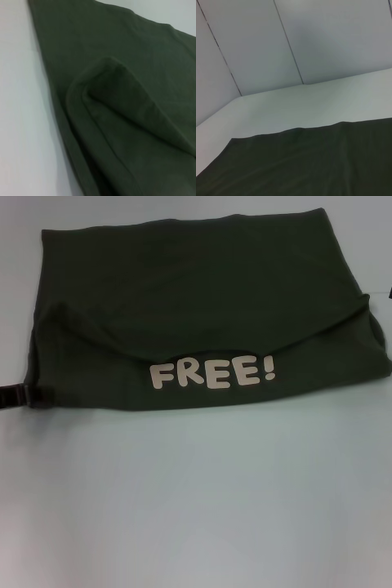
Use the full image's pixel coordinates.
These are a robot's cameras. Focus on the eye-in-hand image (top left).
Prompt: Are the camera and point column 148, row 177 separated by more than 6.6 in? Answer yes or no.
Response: yes

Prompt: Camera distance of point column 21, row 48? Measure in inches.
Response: 11.5

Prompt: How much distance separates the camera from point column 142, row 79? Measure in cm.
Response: 38.0

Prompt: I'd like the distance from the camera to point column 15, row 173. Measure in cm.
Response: 19.2

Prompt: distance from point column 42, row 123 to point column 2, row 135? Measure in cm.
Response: 4.0

